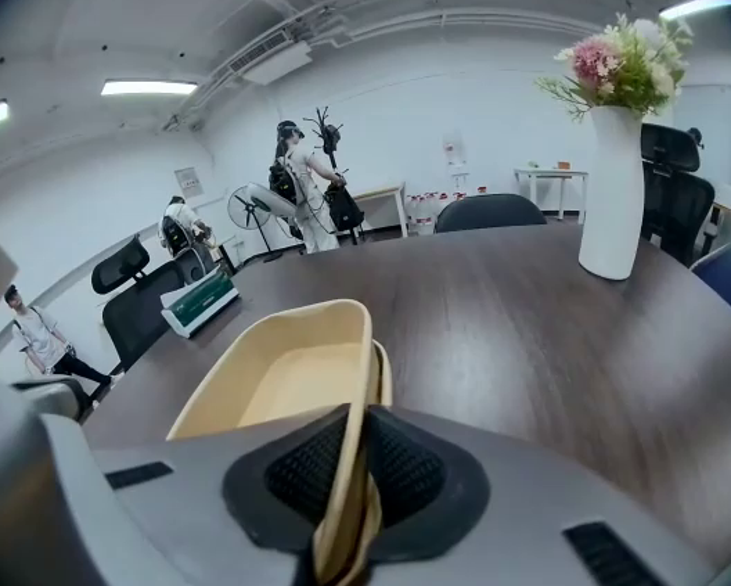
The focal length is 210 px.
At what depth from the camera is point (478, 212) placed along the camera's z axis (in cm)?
67.7

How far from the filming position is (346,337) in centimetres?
15.3

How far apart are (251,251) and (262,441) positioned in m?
4.56

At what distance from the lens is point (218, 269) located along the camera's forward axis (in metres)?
0.44

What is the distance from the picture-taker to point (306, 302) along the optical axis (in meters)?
0.35

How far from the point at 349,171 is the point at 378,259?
2992 mm

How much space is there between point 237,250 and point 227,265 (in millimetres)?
1118

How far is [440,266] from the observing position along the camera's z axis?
0.35 meters

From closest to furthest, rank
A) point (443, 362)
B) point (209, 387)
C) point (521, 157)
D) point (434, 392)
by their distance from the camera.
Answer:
point (209, 387), point (434, 392), point (443, 362), point (521, 157)

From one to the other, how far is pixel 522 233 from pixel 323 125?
2.19m

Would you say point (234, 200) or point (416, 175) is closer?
point (416, 175)

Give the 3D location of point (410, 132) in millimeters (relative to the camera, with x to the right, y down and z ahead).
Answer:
(597, -2150, 2394)

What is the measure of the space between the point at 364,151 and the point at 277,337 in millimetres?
3239

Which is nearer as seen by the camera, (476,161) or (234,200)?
(476,161)

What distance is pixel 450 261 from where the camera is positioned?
1.161 ft

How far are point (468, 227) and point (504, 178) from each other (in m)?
2.57

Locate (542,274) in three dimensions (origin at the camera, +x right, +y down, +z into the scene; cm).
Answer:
(25.7, -2.9, 25.2)

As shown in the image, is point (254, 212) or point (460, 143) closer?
point (460, 143)

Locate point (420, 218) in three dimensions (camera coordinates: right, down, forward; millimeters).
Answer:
(736, -1013, 2704)

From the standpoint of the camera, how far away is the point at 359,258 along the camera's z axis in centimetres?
47.0

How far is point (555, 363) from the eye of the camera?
144mm

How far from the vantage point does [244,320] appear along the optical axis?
1.179 ft

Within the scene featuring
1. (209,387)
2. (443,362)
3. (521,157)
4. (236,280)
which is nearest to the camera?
(209,387)
